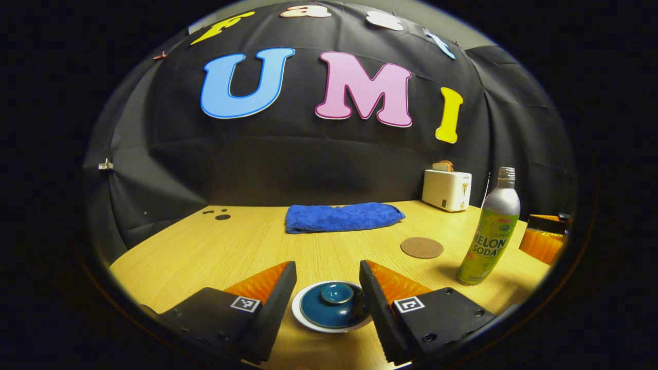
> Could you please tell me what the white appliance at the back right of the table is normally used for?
Toasting bread
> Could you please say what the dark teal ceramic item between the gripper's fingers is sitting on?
It is sitting on a white dish.
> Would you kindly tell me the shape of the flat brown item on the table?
The flat brown item is round.
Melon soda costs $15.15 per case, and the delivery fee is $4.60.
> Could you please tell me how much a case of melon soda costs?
A case of melon soda costs $15.15.
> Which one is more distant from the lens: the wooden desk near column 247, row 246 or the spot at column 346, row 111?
the spot at column 346, row 111
